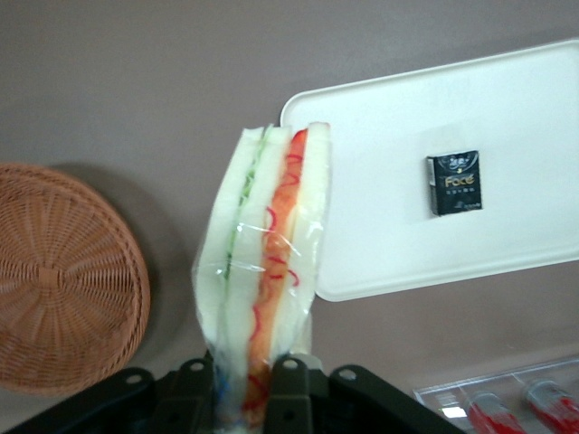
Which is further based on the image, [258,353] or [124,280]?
[124,280]

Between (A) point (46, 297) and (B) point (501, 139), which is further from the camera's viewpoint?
(A) point (46, 297)

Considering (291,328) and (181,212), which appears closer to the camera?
(291,328)

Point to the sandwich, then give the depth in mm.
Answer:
(262, 262), 130 mm

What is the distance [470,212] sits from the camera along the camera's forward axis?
1.455 feet

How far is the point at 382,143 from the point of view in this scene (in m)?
0.430

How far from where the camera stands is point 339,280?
463 millimetres

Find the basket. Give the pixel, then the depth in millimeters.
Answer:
(63, 280), 453 millimeters

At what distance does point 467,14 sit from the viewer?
0.403m

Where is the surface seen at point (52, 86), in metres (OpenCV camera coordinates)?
(-0.293, -0.165, 0.426)

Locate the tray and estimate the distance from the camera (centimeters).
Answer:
(507,108), 41.9 centimeters

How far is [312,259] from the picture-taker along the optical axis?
136mm

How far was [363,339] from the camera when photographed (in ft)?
1.576

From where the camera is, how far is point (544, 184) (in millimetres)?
435

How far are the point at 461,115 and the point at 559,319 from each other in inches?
12.08

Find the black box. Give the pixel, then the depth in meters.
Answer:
(454, 182), 0.407 meters

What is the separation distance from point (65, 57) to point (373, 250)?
446 mm

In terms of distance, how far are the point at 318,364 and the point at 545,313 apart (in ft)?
1.584

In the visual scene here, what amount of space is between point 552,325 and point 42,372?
682 mm

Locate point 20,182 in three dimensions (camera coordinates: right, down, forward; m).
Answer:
(-0.320, -0.046, 0.410)

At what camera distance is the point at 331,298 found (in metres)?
0.466
